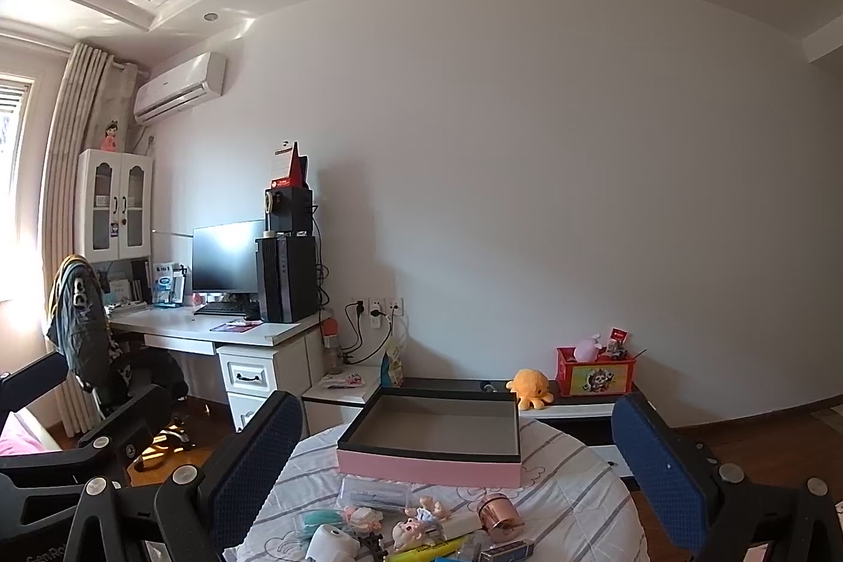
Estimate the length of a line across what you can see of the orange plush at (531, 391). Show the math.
Actual size ≈ 18.7 cm
Opposite edges: (519, 370), (542, 409)
Apparent size = √((542 - 519)² + (409 - 370)²) = 45 px
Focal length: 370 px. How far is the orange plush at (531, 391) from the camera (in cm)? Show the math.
Distance from the camera = focal length · actual size / apparent size = 370 · 18.7 / 45 = 153.8 cm
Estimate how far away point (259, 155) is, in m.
1.775
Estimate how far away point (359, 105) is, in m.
1.697
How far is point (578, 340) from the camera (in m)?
1.705
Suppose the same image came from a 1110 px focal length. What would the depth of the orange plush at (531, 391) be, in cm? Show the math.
Distance from the camera = focal length · actual size / apparent size = 1110 · 18.7 / 45 = 461.3 cm
